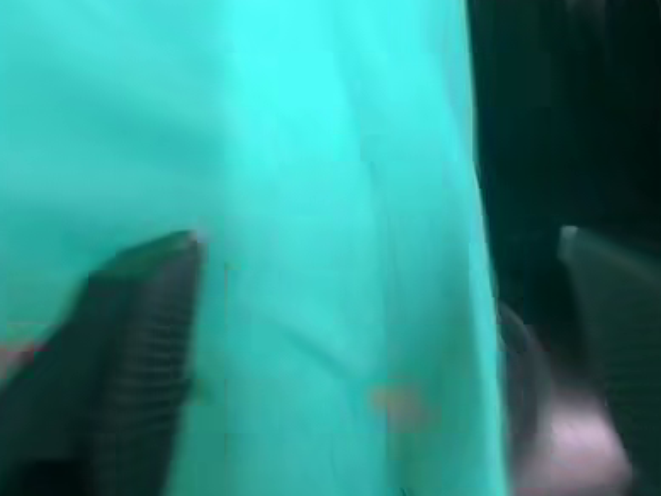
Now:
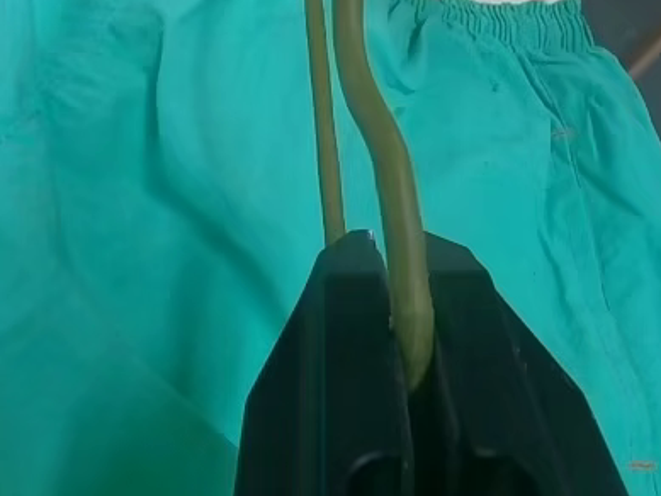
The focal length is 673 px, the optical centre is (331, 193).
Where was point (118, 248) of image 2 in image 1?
out of view
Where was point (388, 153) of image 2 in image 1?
moved
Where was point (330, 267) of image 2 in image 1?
on the gripper
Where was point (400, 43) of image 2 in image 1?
out of view
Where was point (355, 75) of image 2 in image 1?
moved
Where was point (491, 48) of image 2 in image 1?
out of view
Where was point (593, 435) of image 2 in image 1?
on the gripper
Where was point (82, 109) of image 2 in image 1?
out of view
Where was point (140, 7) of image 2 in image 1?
out of view
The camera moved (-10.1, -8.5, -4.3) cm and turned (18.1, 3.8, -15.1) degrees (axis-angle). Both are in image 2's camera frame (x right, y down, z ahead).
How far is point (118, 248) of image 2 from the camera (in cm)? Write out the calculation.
Match in image 1: out of view, so can't triangulate
Depth ≈ 17.7 cm
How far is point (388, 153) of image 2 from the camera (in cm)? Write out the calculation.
Match in image 1: it moved, so can't triangulate
Depth ≈ 8.3 cm
